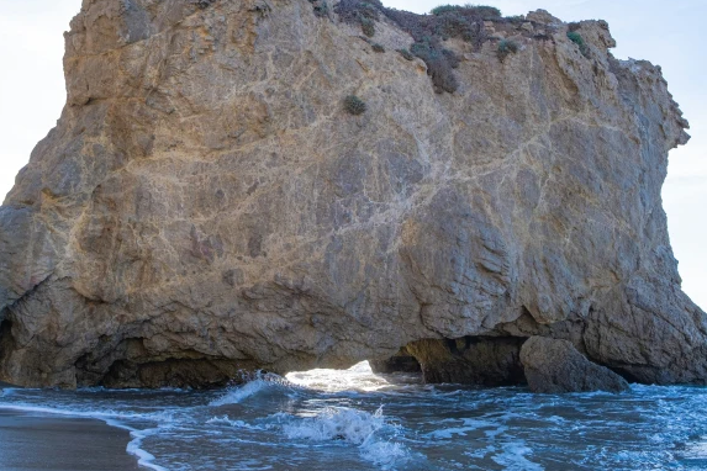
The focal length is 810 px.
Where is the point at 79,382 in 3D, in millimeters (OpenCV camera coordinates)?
(-5400, 2909, 15730)

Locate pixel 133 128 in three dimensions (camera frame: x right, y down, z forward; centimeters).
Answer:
(-413, -201, 1498)

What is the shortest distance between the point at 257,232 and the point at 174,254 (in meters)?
1.58

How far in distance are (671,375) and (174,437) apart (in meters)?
12.7

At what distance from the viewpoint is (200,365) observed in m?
16.7

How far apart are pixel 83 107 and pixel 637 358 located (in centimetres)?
1294

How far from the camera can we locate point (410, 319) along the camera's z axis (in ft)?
51.6

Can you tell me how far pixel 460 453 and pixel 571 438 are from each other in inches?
83.9

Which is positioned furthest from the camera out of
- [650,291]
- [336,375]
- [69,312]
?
[336,375]

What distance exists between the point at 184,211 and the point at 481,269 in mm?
5838

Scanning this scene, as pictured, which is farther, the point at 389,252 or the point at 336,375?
the point at 336,375

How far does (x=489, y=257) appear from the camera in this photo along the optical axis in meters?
15.9

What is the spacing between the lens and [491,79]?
1741cm

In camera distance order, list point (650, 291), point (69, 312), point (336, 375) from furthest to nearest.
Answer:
point (336, 375)
point (650, 291)
point (69, 312)

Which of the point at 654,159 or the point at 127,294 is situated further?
the point at 654,159

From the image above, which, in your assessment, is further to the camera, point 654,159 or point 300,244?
point 654,159

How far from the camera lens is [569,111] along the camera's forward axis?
17.9 m

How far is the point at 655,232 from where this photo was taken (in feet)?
64.3

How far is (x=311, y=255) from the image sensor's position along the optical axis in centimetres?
1484

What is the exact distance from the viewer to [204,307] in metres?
14.8

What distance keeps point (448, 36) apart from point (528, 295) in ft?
19.8

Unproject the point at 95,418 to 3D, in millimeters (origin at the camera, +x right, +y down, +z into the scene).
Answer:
(-3475, 2470, 10772)

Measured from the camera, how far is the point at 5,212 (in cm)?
1464
